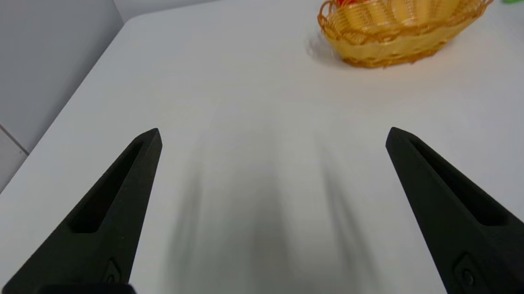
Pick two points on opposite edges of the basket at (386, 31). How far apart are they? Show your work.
True size ≈ 16.4 cm
Edge pixels: (327, 38), (489, 3)
Size in the image = sqrt((489 - 327)^2 + (38 - 3)^2) = 166 px
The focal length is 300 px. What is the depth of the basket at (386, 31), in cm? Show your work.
Depth = focal length * true size / size in the image = 300 * 16.4 / 166 = 29.6 cm
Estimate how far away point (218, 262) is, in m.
0.20
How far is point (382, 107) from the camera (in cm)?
27.8
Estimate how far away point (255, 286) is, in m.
0.18
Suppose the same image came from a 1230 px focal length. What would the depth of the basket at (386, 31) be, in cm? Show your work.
Depth = focal length * true size / size in the image = 1230 * 16.4 / 166 = 121.5 cm
